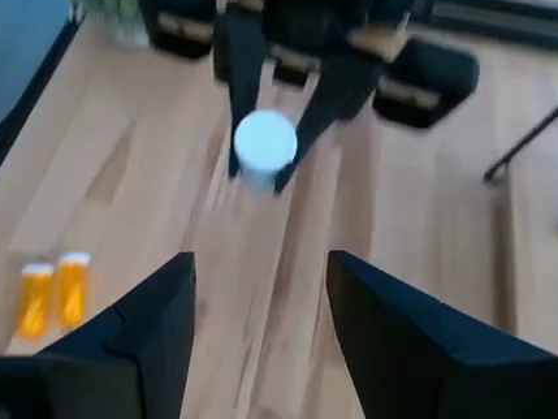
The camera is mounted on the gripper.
| gripper aim correction toward the orange bottle at [39, 272] | left: 7.2 in / down: 5.7 in |
| finger-to-round white cap at [264, 135] gap | 3.6 in |
| the orange bottle at [39, 272] forward offset from the fingertips along the gripper's pointing direction | 9.4 in |
